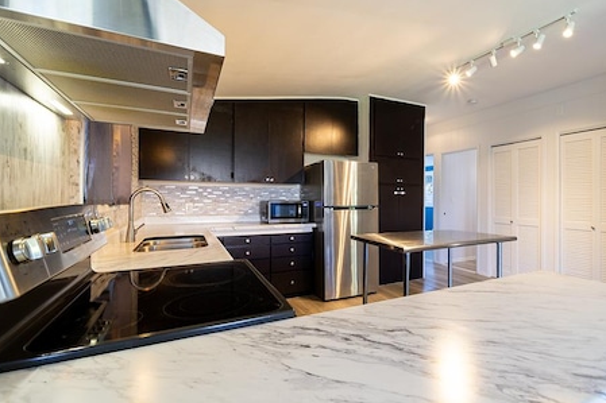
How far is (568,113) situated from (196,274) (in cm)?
425

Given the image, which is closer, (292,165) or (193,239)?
(193,239)

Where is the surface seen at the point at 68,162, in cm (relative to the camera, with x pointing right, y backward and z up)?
(-86, -141, 15)

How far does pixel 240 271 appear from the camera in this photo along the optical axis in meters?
1.34

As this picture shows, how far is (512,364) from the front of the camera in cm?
48

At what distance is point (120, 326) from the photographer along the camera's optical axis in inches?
30.0

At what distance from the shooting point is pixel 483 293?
849 mm

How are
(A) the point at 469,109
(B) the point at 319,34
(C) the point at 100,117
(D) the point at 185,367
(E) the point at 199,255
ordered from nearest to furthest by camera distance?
1. (D) the point at 185,367
2. (C) the point at 100,117
3. (E) the point at 199,255
4. (B) the point at 319,34
5. (A) the point at 469,109

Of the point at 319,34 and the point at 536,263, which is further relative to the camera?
the point at 536,263

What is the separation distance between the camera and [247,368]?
1.75 feet

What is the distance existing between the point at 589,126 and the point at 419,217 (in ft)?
7.20

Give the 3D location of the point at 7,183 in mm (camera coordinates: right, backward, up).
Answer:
(-718, -954, 46)

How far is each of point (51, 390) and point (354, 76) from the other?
3321 mm

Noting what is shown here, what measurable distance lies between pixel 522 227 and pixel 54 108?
464 centimetres

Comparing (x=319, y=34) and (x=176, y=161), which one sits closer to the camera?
(x=319, y=34)

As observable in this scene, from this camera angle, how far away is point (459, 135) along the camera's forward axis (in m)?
4.98

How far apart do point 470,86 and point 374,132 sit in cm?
125

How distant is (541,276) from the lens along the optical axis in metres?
0.97

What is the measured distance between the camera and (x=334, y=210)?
3579 mm

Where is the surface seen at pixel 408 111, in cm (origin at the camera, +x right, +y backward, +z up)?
(144, -418, 121)

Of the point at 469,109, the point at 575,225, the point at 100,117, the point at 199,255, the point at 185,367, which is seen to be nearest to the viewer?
the point at 185,367

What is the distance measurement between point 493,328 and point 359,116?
12.5ft

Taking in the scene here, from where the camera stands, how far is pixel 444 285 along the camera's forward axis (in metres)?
4.05
